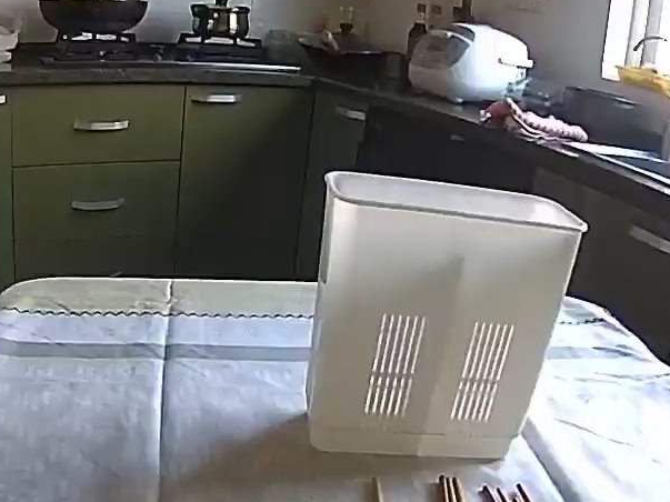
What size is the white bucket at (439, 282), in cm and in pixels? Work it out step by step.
Real size ≈ 16.7 cm
Edge pixels: (431, 455), (457, 185)
Size in the image = √((457 - 431)² + (455 - 185)²) = 271 px
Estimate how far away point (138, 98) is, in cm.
176.6
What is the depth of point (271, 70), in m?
1.882
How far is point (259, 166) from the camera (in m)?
1.991
